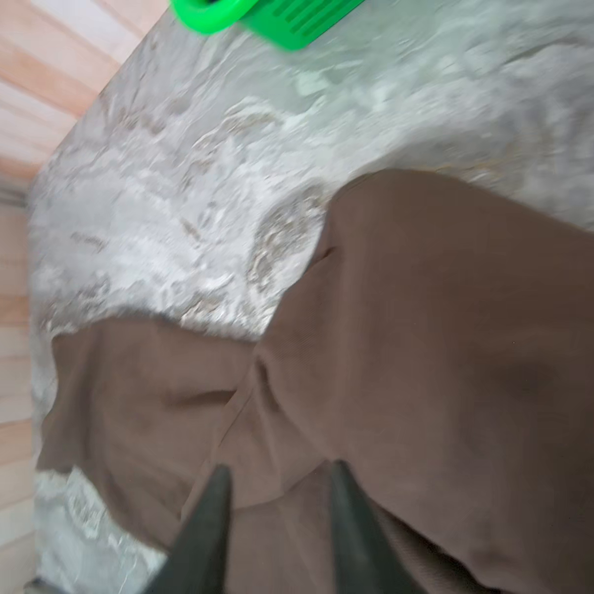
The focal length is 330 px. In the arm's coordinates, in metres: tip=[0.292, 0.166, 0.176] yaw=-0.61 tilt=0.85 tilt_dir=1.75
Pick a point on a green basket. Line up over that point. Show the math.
Green basket: pixel (291, 23)
Going straight down, the gripper lands at: (426, 389)
Error right in the picture ≈ -0.073 m
Error up in the picture ≈ 0.255 m
Picture right, in the arm's axes = (cos(yaw), sin(yaw)) = (cos(-0.61), sin(-0.61)) = (0.820, -0.573)
Picture up, in the arm's axes = (-sin(yaw), cos(yaw)) = (0.573, 0.820)
Move = error right × picture right + error up × picture up = -0.073 × (0.820, -0.573) + 0.255 × (0.573, 0.820) = (0.086, 0.251) m
Goal = tip + move = (0.292, 0.166) + (0.086, 0.251) = (0.378, 0.417) m
Length of the move = √(0.086² + 0.251²) = 0.265 m
Lined up to begin with (within 0.02 m)? 0.265 ≥ 0.02, so no
